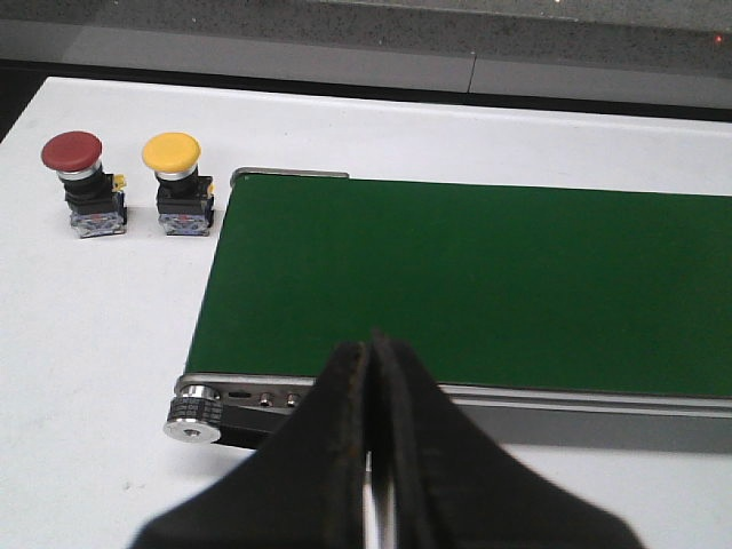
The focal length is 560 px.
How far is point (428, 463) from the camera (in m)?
0.07
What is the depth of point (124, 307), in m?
0.39
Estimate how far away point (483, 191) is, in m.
0.38
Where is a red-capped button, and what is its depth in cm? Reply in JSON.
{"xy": [72, 151], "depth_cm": 37.7}
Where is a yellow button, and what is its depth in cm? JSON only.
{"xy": [172, 153], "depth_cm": 38.1}
